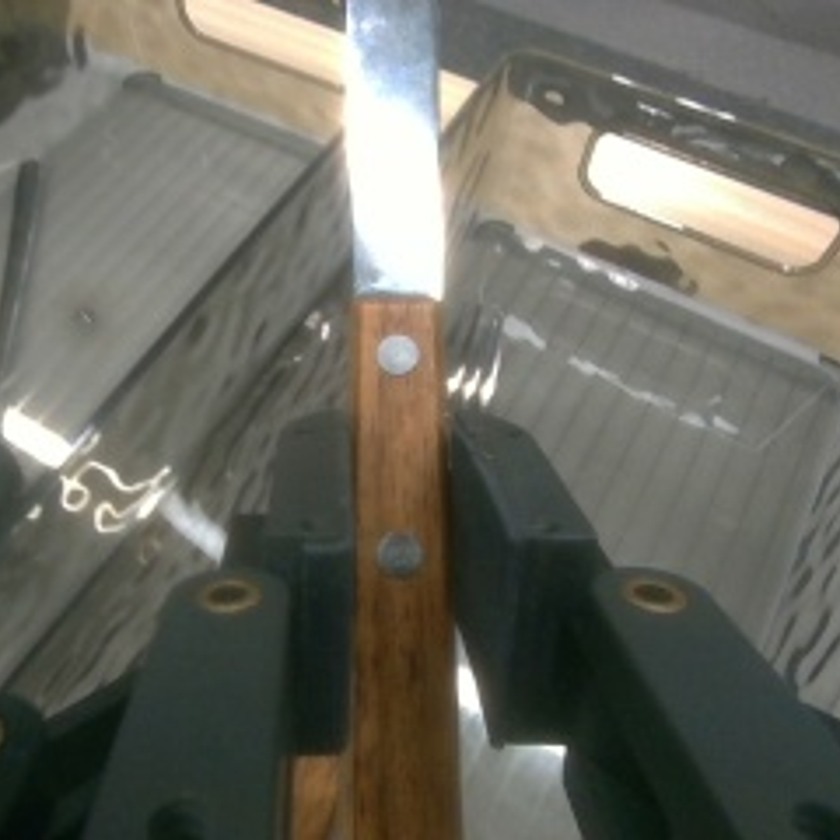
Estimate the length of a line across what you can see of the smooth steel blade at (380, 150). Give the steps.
Actual size ≈ 1.2 cm
Edges: (348, 152), (435, 148)
Size in pixels = √((435 - 348)² + (152 - 148)²) = 87 px
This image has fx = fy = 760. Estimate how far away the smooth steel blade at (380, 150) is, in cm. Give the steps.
Distance from the camera = focal length × actual size / size in pixels = 760 × 1.2 / 87 = 10.5 cm
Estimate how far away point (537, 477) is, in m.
0.080
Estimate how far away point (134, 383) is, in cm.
18.6
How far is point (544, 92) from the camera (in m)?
0.259
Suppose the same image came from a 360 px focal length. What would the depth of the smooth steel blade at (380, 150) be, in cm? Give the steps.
Distance from the camera = focal length × actual size / size in pixels = 360 × 1.2 / 87 = 5.0 cm
